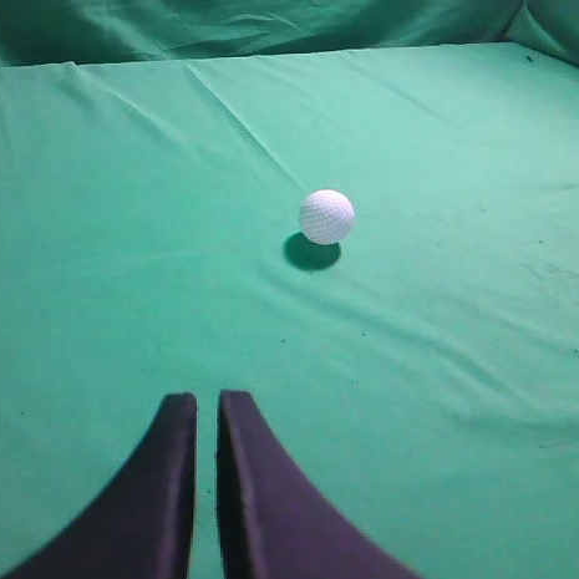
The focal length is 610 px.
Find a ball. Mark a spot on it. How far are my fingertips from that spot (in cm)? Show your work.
Where the fingertips would meet: at (212, 440), depth: about 12.0 cm
Ball: at (326, 212), depth: about 42.9 cm
Forward = object depth - fingertip depth = 42.9 - 12.0 = 30.9 cm
Right of the fingertips: about 8.6 cm
Down from the fingertips: about -7.8 cm
Straight-line distance = sqrt(forward^2 + right^2 + down^2) = sqrt(30.9^2 + 8.6^2 + (-7.8)^2) = 33.0 cm
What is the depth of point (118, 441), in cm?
30.7
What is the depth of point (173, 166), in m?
0.528
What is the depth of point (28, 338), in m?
0.356
